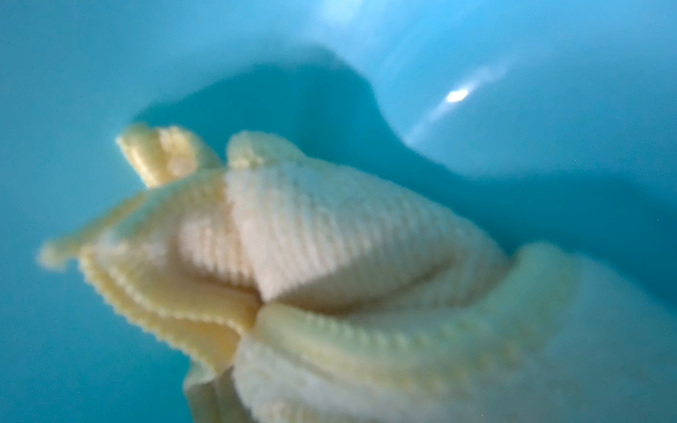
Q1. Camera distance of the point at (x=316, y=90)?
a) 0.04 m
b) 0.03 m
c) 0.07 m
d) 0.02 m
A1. c

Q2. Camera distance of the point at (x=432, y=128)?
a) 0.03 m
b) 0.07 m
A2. b

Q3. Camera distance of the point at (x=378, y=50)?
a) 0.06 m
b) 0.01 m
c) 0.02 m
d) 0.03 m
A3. a

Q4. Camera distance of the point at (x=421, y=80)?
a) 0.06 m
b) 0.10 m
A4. a

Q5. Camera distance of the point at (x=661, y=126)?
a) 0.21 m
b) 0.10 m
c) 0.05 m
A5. c

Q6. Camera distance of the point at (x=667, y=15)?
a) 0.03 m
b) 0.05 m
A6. b

